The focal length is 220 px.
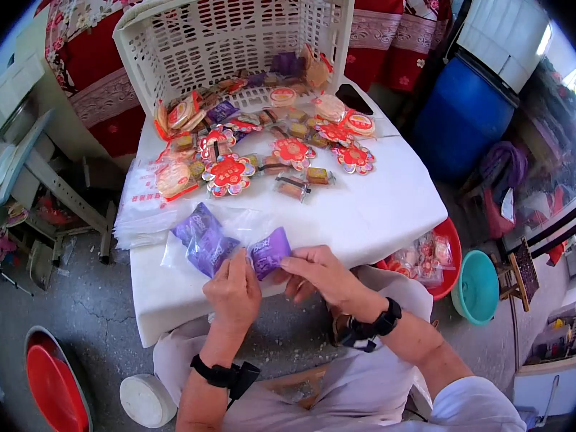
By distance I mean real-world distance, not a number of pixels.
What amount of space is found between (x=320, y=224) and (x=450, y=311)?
0.908 metres

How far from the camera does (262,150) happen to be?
1.512 ft

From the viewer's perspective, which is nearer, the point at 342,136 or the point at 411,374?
the point at 411,374

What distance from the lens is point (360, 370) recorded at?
35.9cm

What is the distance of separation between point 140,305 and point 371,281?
1.679ft

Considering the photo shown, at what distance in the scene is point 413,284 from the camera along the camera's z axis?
0.364 meters

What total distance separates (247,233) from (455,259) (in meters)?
0.910

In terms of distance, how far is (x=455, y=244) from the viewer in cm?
78.7

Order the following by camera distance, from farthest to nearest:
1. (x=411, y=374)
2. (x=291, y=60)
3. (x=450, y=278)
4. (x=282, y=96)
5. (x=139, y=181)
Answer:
(x=450, y=278), (x=291, y=60), (x=282, y=96), (x=139, y=181), (x=411, y=374)

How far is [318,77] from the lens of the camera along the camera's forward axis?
0.545 meters

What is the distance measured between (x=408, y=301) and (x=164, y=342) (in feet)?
1.491

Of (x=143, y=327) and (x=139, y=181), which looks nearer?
(x=143, y=327)

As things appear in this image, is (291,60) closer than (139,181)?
No

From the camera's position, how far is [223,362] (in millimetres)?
263

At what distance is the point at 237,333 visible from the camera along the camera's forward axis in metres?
0.277

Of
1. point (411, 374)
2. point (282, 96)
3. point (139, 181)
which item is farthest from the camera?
point (282, 96)

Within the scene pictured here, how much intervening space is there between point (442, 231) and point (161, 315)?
1083 millimetres

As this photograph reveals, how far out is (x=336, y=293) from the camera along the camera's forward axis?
27.7cm

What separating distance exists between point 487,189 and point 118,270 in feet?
5.914

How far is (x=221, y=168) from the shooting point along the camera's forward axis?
1.332 ft

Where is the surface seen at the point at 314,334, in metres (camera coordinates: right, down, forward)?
(0.097, 0.433, 0.726)

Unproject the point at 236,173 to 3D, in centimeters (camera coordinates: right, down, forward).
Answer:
(-9.7, -7.9, 40.5)

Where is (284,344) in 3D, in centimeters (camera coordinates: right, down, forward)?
(-1.3, 46.0, 70.4)
